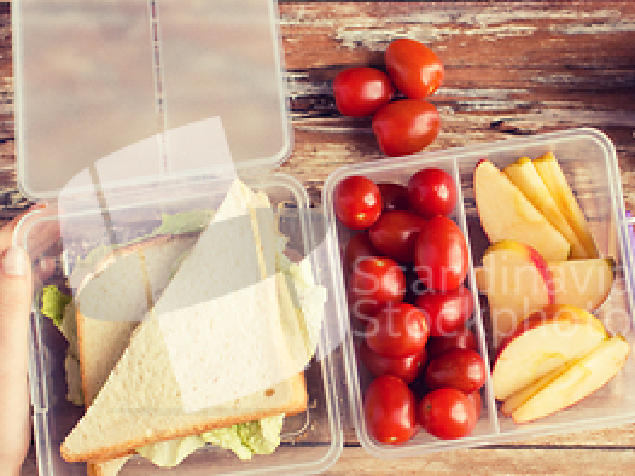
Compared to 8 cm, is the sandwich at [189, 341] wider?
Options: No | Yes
Yes
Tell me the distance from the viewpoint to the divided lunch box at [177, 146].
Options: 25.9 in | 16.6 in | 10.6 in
16.6 in
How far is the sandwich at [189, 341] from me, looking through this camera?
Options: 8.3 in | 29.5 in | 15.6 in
15.6 in
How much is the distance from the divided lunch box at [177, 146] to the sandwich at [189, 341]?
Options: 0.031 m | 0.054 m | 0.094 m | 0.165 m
0.094 m
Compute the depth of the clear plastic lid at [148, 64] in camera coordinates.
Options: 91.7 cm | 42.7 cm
42.7 cm
